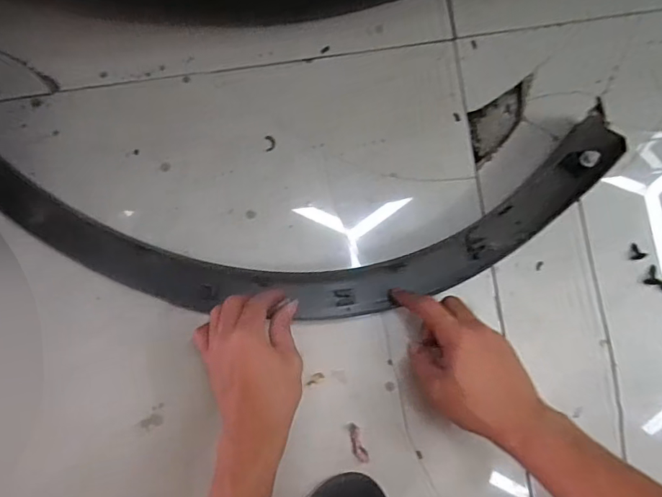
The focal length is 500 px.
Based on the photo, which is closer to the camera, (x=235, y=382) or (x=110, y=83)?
(x=235, y=382)

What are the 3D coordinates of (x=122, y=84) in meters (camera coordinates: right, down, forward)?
(-0.232, -0.182, 0.533)

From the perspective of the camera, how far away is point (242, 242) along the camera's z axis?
520mm

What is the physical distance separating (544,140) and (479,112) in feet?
0.237

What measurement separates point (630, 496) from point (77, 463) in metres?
0.469

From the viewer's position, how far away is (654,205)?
56.2 centimetres

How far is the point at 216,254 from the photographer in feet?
1.678

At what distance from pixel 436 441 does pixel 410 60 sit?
40.4 centimetres

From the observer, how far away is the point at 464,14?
670 mm

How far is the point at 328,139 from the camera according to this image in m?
0.560

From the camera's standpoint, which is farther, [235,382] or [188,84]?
[188,84]

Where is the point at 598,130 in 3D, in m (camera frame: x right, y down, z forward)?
(0.271, -0.120, 0.577)

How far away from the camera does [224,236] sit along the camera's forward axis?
1.701ft

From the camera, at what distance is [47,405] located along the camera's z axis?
1.538 ft

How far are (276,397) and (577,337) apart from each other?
32.6cm

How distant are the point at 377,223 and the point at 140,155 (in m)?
0.266

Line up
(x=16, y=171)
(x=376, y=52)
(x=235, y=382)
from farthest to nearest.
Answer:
(x=376, y=52)
(x=16, y=171)
(x=235, y=382)

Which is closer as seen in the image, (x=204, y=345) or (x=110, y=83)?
(x=204, y=345)

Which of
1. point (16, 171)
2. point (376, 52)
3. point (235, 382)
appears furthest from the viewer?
point (376, 52)

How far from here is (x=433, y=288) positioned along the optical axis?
540 mm

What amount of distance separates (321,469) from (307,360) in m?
0.107

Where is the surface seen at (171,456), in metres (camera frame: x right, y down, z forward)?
(-0.166, 0.217, 0.495)

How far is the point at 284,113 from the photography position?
21.67 inches
